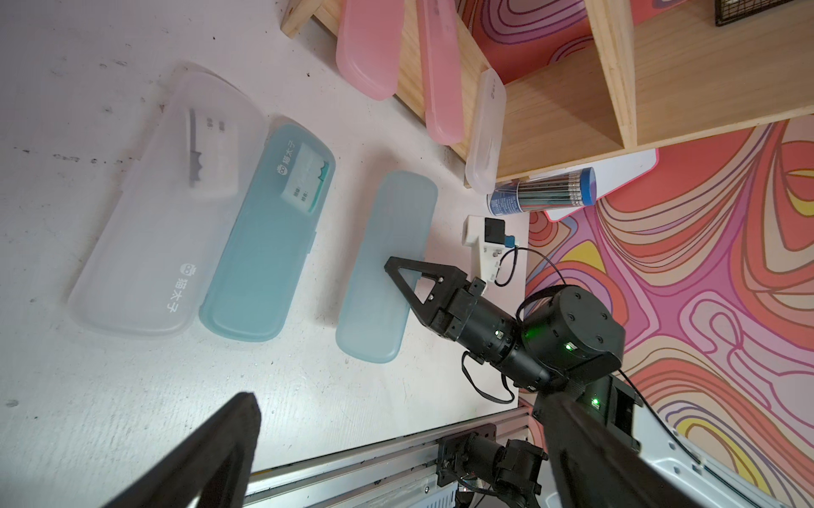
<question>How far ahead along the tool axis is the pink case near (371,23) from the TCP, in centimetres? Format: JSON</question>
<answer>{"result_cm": 31.7}</answer>
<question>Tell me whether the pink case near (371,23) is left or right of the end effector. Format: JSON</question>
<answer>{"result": "left"}</answer>
